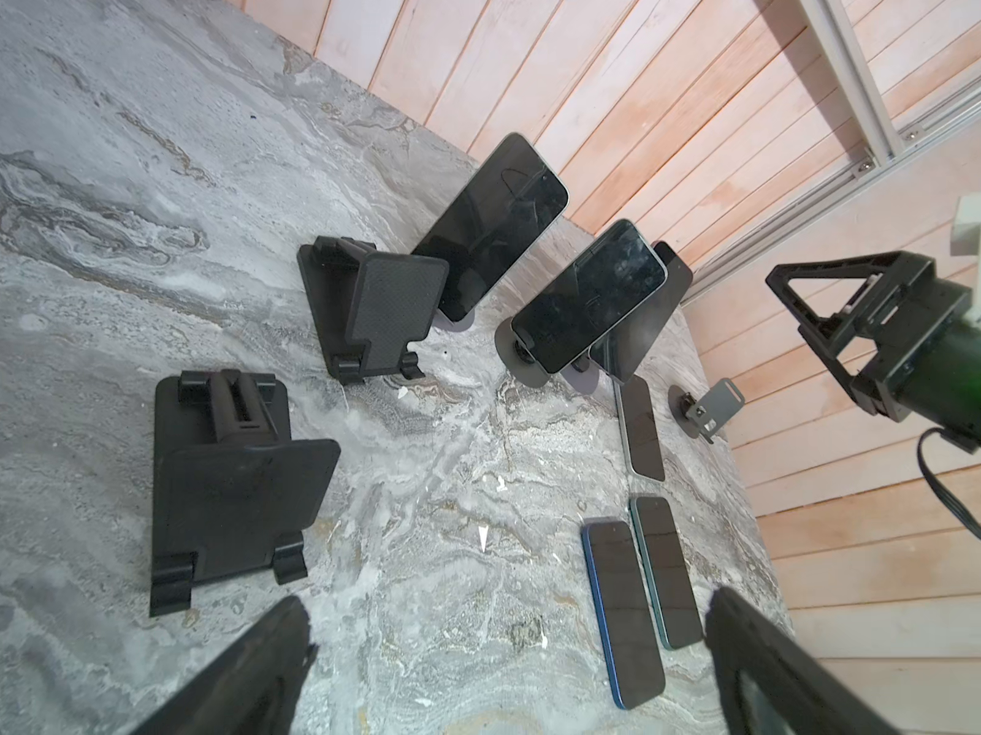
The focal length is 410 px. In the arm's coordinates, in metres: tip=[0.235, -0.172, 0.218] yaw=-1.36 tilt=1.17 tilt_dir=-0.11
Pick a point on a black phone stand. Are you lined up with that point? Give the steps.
Black phone stand: at (242, 481)
Going straight down, the gripper lands at: (278, 658)
Error right in the image ≈ -0.051 m
Error up in the image ≈ 0.059 m
Image right, in the arm's axes = (cos(yaw), sin(yaw)) = (cos(-1.36), sin(-1.36)) = (0.209, -0.978)
Image up, in the arm's axes = (-sin(yaw), cos(yaw)) = (0.978, 0.209)
Move = error right · image right + error up · image up = -0.051 · (0.209, -0.978) + 0.059 · (0.978, 0.209) = (0.047, 0.062) m
Goal = tip + move = (0.235, -0.172) + (0.047, 0.062) = (0.282, -0.110) m
Length of the move = √(0.047² + 0.062²) = 0.078 m
Lined up (within 0.02 m)? 0.078 ≥ 0.02, so no
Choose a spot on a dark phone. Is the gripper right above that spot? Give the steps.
Dark phone: at (512, 200)
Going straight down, the gripper lands at: (278, 658)
Error right in the image ≈ 0.066 m
Error up in the image ≈ 0.296 m
Image right, in the arm's axes = (cos(yaw), sin(yaw)) = (cos(-1.36), sin(-1.36)) = (0.209, -0.978)
Image up, in the arm's axes = (-sin(yaw), cos(yaw)) = (0.978, 0.209)
Move = error right · image right + error up · image up = 0.066 · (0.209, -0.978) + 0.296 · (0.978, 0.209) = (0.303, -0.003) m
Goal = tip + move = (0.235, -0.172) + (0.303, -0.003) = (0.538, -0.175) m
Length of the move = √(0.303² + (-0.003)²) = 0.303 m
Lined up (within 0.02 m)? 0.303 ≥ 0.02, so no
